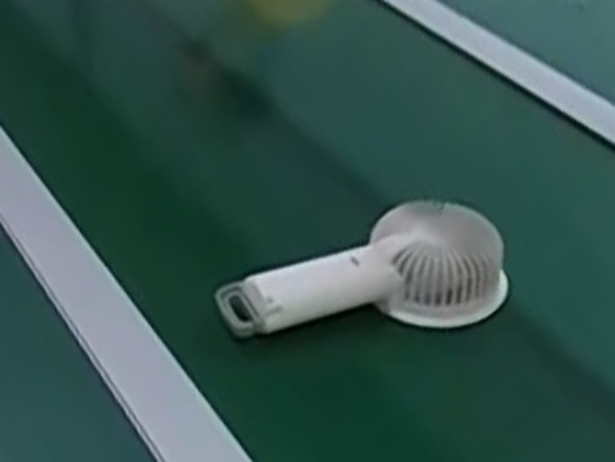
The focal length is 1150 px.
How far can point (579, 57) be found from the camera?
1.01 meters

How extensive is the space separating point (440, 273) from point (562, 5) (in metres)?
0.43

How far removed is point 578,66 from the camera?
1016 millimetres

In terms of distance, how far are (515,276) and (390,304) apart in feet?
0.31

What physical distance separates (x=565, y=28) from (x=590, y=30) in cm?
2.2

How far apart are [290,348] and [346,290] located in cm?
4.8

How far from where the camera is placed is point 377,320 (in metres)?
0.70

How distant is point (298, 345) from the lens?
68.7 centimetres

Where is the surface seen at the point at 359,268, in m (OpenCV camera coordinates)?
(0.031, 0.022, 0.688)

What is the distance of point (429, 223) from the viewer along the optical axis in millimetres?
696

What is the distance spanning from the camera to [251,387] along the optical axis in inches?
27.02

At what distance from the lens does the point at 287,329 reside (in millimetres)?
680

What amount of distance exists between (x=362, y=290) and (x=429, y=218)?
6.0 centimetres

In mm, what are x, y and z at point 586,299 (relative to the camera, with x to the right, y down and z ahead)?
(181, 45, 759)

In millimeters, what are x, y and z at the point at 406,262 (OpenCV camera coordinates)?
(59, 19, 690)

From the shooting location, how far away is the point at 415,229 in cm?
69.8

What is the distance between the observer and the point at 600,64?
100.4 centimetres
